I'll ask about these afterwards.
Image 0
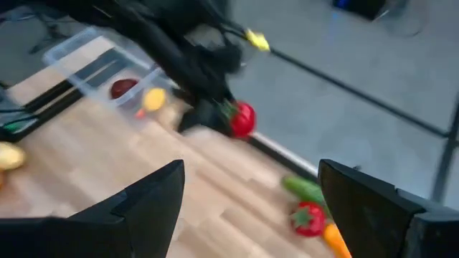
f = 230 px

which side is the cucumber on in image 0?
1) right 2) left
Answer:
1
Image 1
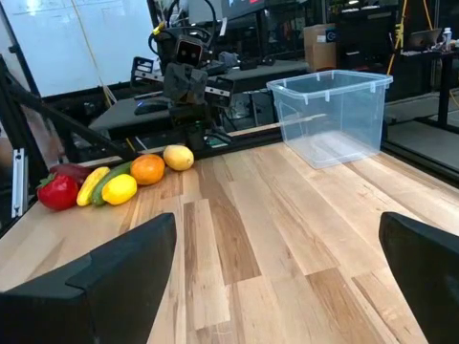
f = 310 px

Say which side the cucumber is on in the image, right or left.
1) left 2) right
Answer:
1
